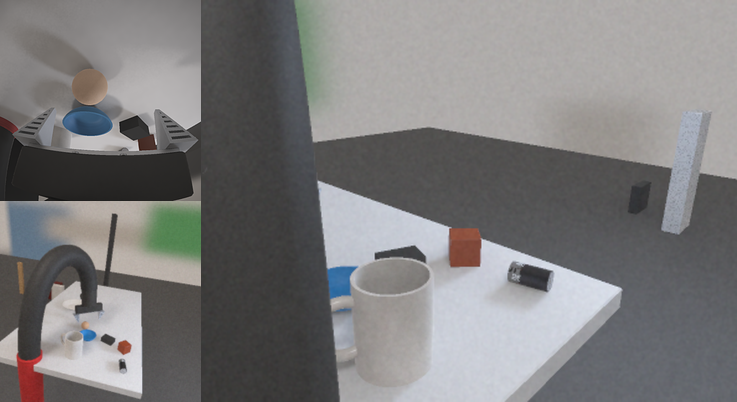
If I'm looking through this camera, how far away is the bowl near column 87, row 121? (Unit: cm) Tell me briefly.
Depth: 22.9 centimetres.
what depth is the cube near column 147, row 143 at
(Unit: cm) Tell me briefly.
27.1 centimetres or so.
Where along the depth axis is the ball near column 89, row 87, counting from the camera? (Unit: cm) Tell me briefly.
12.1 centimetres, roughly.
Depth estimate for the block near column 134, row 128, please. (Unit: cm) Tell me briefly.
Its depth is about 21.0 centimetres.
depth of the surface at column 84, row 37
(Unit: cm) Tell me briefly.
That's 11.6 centimetres.
